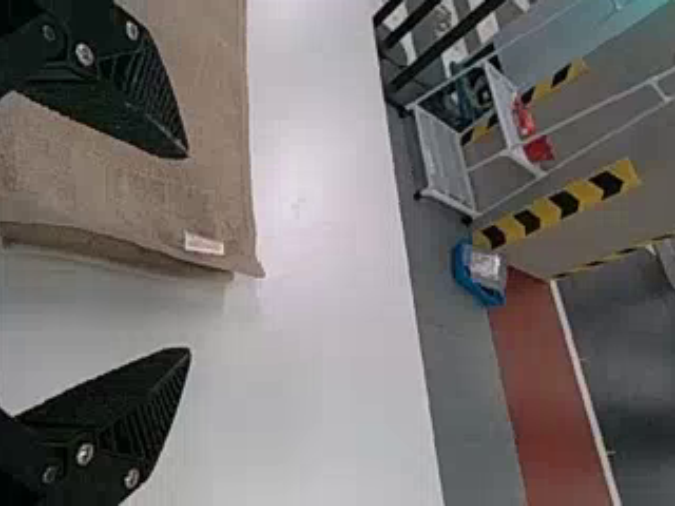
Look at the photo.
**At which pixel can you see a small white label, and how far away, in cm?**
<203, 245>, 32 centimeters

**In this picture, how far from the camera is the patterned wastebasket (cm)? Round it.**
I'd need a view that shows the patterned wastebasket, and this one doesn't.

